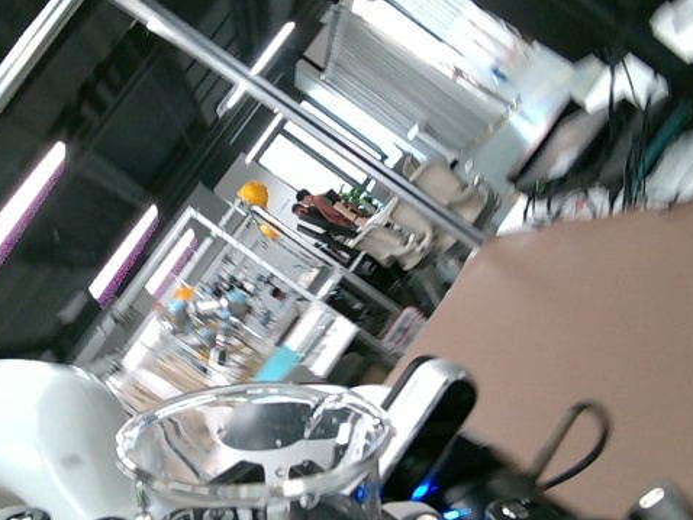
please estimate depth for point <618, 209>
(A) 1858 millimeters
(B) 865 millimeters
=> (B)
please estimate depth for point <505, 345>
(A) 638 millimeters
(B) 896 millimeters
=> (B)
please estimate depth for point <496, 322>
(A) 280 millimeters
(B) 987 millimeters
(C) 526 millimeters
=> (B)
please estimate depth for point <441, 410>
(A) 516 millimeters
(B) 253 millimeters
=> (B)
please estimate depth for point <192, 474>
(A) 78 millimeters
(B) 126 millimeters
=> (B)
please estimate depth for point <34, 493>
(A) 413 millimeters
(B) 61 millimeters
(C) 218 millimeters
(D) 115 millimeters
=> (A)
